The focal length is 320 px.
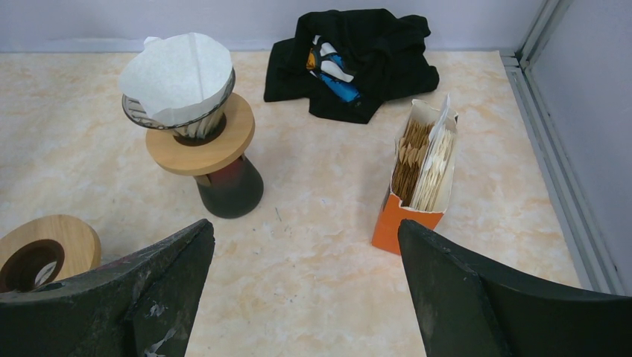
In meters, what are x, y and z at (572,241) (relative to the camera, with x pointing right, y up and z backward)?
(0.337, -0.080, -0.419)

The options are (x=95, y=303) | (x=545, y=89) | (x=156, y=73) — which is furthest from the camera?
(x=545, y=89)

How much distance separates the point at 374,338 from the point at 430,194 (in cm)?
17.2

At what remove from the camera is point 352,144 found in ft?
1.677

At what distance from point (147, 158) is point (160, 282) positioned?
0.492m

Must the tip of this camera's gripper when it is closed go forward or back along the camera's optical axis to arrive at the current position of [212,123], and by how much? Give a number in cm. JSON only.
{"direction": "forward", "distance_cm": 16.9}

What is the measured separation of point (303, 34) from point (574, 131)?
1.539ft

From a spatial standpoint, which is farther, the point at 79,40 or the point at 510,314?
the point at 79,40

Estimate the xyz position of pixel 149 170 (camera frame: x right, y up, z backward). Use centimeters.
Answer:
(-26.5, 1.6, -50.9)

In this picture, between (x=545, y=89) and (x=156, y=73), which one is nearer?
(x=156, y=73)

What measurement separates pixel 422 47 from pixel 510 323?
1.700ft

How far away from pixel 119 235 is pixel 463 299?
484 mm

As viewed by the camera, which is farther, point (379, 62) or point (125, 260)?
point (379, 62)

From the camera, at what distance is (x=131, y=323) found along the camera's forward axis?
80mm

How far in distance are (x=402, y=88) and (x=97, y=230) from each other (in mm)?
511

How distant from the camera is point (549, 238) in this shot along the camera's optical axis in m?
0.407

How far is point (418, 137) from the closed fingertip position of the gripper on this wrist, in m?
0.252

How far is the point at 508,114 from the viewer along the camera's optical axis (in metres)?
0.525

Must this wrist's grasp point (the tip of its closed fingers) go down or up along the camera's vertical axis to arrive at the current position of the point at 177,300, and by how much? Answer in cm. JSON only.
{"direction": "down", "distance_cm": 2.0}

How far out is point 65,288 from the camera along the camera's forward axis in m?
0.070

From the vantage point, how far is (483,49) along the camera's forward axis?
2.130 ft

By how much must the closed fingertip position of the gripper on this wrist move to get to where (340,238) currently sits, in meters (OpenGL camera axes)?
(0.037, -0.056, -0.277)

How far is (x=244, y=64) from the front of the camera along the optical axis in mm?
643

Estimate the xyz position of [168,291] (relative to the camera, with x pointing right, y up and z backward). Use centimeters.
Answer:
(-4.7, -3.5, -10.1)

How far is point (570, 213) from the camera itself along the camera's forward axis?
0.443m

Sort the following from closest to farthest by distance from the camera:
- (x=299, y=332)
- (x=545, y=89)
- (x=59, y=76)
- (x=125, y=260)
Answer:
(x=125, y=260) → (x=299, y=332) → (x=545, y=89) → (x=59, y=76)

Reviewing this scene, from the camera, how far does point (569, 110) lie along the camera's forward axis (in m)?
0.533
